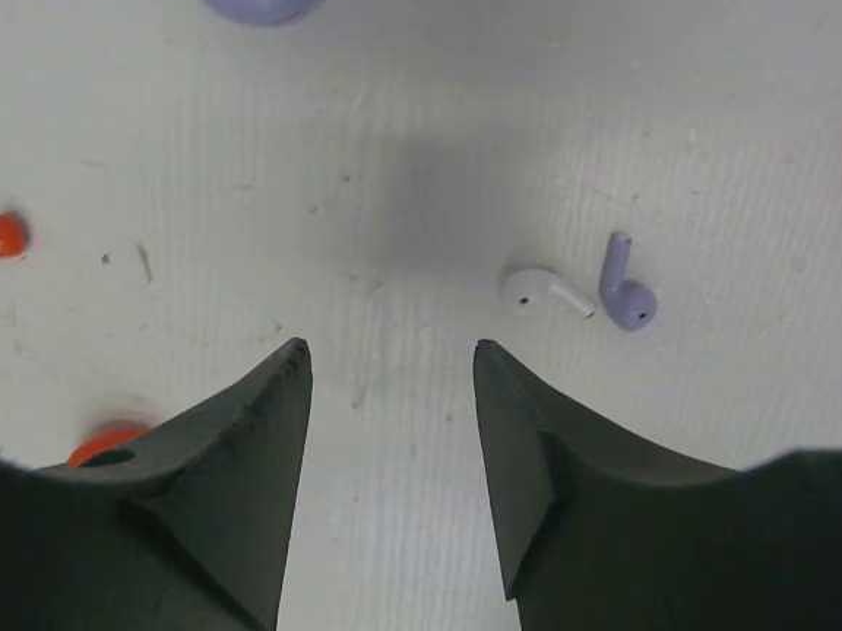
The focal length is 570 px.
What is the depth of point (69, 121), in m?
0.206
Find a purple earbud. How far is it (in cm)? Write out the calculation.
Location: (627, 301)
Edges: (607, 248), (640, 328)
Span in pixels = sqrt((640 - 607)^2 + (328 - 248)^2) = 87 px
True span: about 2.9 cm
Depth = focal length * true span / span in pixels = 570 * 2.9 / 87 = 19.0 cm
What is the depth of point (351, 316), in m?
0.213
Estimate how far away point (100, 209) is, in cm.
21.4
